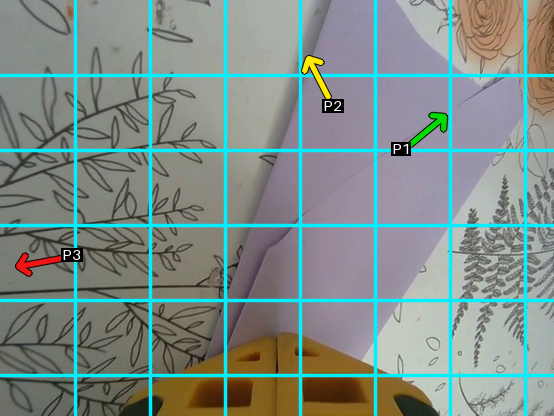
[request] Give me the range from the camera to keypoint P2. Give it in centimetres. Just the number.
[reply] 8.1
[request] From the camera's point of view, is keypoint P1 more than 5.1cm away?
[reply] yep
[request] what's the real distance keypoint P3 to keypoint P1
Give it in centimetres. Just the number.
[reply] 10.8
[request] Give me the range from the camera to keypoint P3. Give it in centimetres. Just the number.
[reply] 6.1
